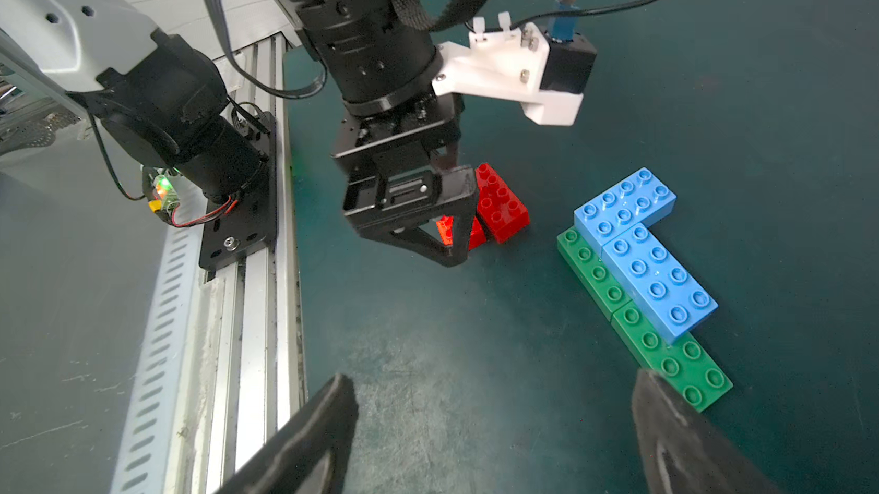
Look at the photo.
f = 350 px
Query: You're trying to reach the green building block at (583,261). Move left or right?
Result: Right
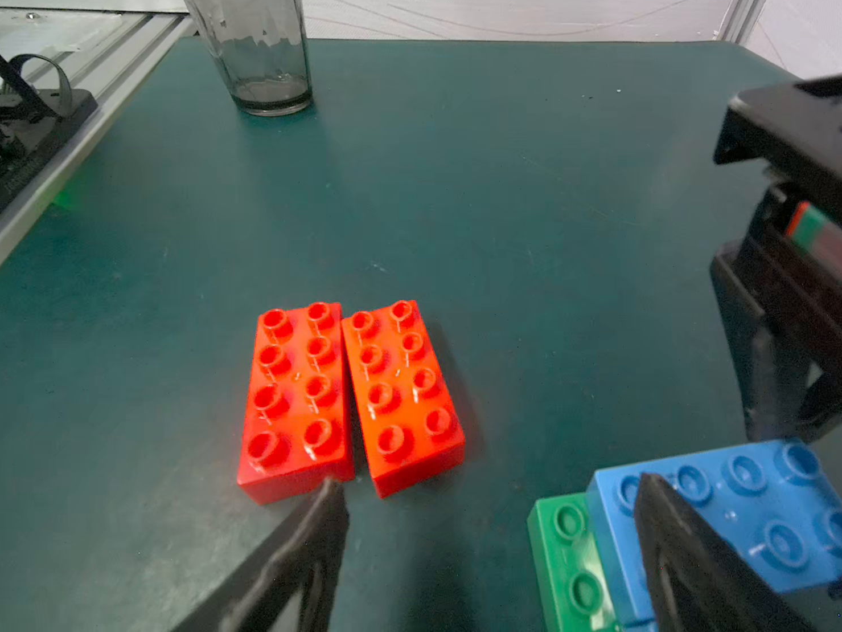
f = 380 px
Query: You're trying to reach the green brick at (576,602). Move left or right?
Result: Right
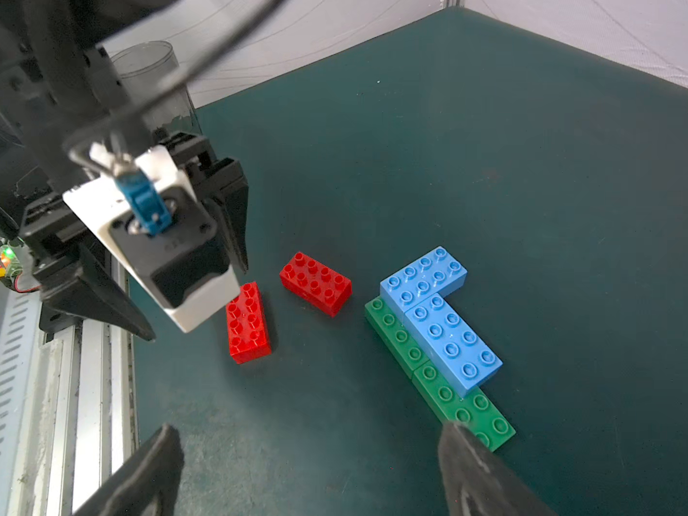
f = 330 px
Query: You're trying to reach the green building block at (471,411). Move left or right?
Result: Right
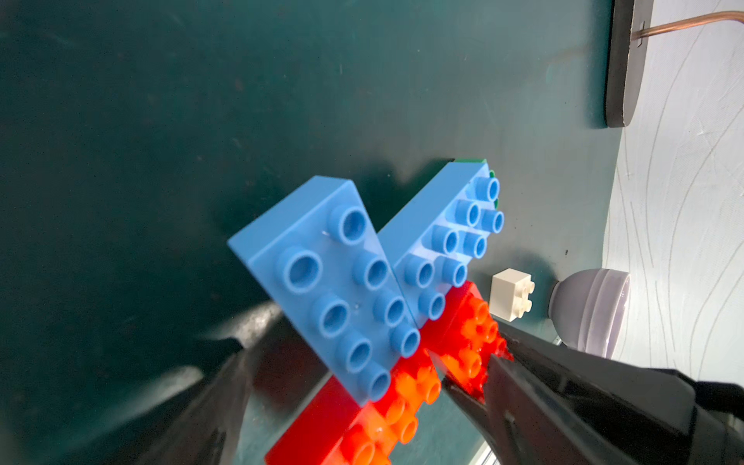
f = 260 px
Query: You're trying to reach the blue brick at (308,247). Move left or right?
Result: Left
